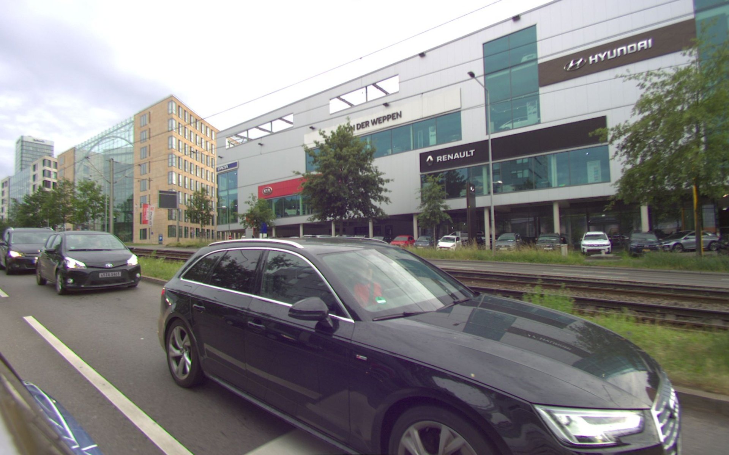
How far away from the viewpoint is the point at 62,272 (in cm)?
873

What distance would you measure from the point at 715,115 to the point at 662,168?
2.73 meters

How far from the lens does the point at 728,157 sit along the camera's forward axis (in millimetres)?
17828

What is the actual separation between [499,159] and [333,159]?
15199 mm

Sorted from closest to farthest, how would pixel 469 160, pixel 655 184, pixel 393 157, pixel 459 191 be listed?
pixel 655 184
pixel 469 160
pixel 393 157
pixel 459 191

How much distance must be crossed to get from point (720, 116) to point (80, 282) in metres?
24.3

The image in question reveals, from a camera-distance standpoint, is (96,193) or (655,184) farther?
(96,193)

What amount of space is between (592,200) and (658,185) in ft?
67.6

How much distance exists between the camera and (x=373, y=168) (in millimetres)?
35431

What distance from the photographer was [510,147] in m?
34.2

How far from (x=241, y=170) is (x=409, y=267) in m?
61.0

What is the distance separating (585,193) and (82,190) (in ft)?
256

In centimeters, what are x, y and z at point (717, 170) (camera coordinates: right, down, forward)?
(1623, -247, 1714)

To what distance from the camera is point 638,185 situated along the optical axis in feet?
63.7

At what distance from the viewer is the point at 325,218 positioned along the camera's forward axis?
3533cm

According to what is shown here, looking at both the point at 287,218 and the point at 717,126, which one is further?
the point at 287,218

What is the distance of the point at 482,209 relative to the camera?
141ft

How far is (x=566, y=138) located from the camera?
103 ft

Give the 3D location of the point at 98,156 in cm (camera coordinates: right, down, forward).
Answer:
(-1893, -496, 2750)

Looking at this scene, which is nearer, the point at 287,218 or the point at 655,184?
the point at 655,184

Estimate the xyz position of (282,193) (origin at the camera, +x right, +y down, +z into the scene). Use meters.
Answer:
(-10.91, -4.57, 53.90)

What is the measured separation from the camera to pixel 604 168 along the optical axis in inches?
1174

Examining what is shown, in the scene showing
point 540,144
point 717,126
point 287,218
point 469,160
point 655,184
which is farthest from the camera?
point 287,218
